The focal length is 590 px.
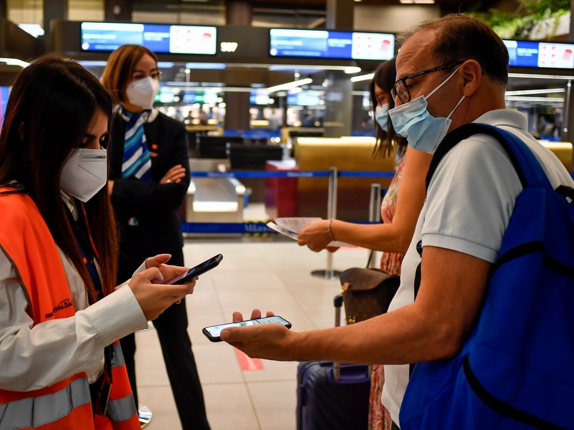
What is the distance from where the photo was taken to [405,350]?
108cm

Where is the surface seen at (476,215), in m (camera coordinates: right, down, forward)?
(0.32, 0.00, 1.01)

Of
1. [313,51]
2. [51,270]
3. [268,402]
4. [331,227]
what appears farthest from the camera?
[313,51]

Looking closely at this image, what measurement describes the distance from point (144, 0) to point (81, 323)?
16.8m

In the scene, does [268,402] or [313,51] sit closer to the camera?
[268,402]

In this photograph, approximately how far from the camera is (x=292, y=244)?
313 inches

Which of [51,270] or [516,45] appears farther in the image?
[516,45]

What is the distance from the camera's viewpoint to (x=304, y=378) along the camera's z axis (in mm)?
2555

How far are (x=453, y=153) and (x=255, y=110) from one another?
20.1 meters

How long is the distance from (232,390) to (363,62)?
5.86m

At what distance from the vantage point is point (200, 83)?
582 inches

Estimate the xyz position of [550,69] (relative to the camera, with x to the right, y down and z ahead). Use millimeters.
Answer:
(3933, -2175, 8925)

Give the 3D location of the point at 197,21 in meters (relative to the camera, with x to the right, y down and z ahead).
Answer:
(-2.62, -5.65, 17.03)

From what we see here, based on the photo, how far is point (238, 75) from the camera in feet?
51.5

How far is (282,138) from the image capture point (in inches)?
736

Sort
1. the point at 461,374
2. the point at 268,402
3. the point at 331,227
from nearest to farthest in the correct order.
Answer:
the point at 461,374 < the point at 331,227 < the point at 268,402

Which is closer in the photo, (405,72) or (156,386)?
(405,72)

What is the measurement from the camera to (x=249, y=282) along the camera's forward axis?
19.5ft

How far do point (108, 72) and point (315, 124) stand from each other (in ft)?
62.5

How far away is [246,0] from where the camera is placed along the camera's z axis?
16.9 meters

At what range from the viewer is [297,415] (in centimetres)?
266

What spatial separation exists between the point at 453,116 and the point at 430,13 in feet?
59.8

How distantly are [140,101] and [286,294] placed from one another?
3.20 meters
